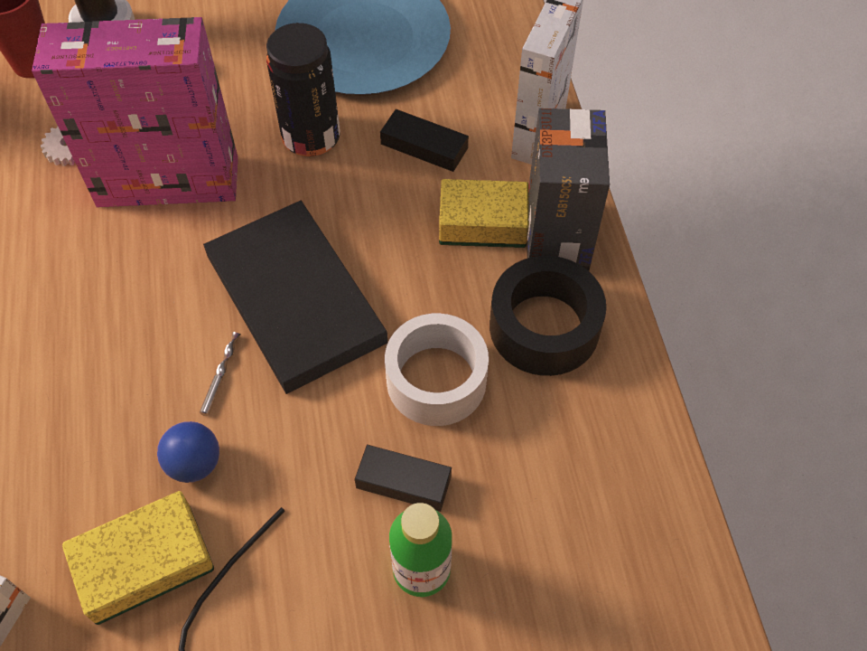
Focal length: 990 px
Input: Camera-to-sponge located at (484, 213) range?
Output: From the viewpoint of this photo, the sponge located at (484, 213) is 42 inches away.
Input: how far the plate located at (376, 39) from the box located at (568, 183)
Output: The plate located at (376, 39) and the box located at (568, 183) are 17 inches apart.
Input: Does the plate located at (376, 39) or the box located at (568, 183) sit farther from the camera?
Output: Comparing the plate located at (376, 39) with the box located at (568, 183), the object at greater depth is the plate.
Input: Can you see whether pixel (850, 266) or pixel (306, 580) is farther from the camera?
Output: Comparing pixel (306, 580) and pixel (850, 266), the more distant object is pixel (850, 266).
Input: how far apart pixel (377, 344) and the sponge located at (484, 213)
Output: As the crow flies, pixel (377, 344) to the sponge located at (484, 213) is 7 inches.
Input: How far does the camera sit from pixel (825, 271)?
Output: Pixel (825, 271) lies at roughly 78 inches from the camera.
